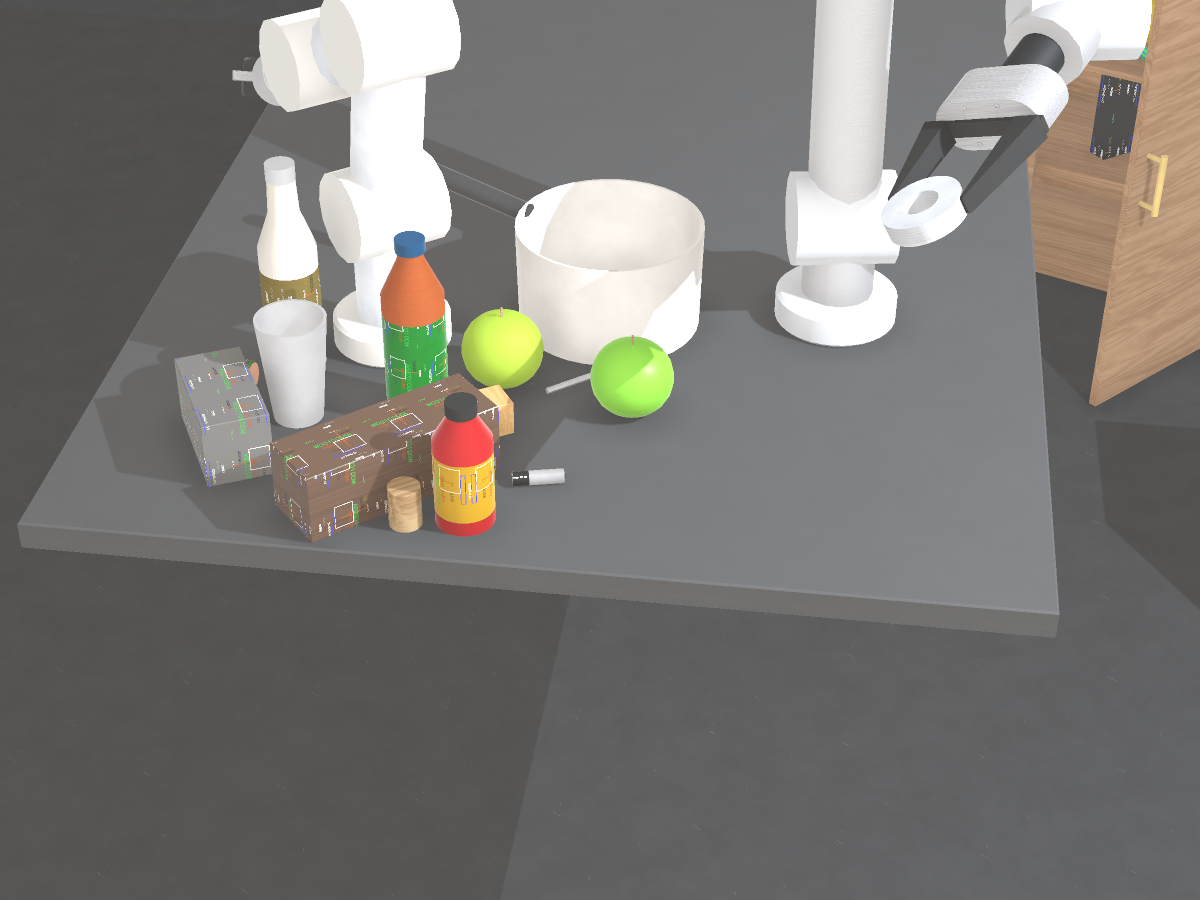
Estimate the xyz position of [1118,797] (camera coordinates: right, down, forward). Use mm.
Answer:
(692, 464, 2803)

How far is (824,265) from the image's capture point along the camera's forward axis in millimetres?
2201

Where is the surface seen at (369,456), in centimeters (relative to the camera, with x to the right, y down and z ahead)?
(-21.2, 0.6, 193.4)

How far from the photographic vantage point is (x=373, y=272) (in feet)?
7.052

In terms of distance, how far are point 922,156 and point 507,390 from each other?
0.542 meters

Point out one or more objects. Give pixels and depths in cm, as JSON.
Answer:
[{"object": "cup", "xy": [293, 359], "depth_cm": 204.1}, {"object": "battery", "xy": [538, 477], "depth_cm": 201.1}]

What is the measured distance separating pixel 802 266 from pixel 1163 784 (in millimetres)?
1022

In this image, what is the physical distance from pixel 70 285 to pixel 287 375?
1.961 m

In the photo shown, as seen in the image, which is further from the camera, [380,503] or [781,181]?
[781,181]

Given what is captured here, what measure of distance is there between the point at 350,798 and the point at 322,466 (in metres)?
0.988

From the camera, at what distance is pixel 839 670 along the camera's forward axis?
301.0 centimetres

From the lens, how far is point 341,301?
223.0 centimetres

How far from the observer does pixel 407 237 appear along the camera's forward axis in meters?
2.009

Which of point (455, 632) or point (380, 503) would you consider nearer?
point (380, 503)

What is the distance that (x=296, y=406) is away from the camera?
2.079 meters

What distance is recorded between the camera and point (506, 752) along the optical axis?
2869mm

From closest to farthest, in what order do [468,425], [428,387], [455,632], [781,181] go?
[468,425]
[428,387]
[781,181]
[455,632]

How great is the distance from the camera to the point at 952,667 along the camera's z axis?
9.895 ft
